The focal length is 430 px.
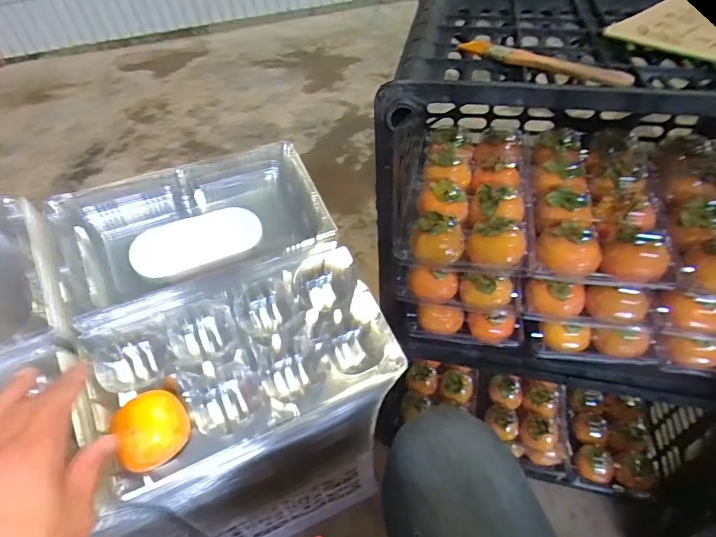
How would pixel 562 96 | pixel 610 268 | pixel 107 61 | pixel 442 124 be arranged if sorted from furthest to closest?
pixel 107 61
pixel 442 124
pixel 610 268
pixel 562 96

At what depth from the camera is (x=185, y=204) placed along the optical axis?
0.486m

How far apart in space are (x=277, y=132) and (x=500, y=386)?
1.266 m

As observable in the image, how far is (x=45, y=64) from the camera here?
215.4cm

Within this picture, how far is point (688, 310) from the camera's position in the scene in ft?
1.532

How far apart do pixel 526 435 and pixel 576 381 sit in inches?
9.11

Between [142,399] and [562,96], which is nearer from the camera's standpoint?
[562,96]

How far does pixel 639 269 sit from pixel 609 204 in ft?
0.271

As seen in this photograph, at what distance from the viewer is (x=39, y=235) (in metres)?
0.386

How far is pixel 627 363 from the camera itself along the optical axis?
50.2 centimetres

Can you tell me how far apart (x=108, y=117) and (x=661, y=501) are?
2043 mm

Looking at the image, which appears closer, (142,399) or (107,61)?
(142,399)

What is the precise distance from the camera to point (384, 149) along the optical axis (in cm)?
36.8

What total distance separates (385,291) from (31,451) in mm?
341

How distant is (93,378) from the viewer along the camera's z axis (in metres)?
0.364

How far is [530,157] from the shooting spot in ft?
1.868

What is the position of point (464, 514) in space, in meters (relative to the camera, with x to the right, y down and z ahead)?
(0.088, 0.205, 0.361)

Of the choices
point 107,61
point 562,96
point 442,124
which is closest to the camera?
point 562,96

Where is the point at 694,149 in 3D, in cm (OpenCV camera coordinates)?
(42.6, -15.1, 54.9)

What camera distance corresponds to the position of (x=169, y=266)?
0.449 m

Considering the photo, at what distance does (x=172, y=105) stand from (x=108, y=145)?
332 millimetres

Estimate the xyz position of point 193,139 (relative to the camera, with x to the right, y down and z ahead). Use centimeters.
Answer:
(-61.6, -48.3, 162.3)

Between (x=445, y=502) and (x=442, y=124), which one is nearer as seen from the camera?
(x=445, y=502)
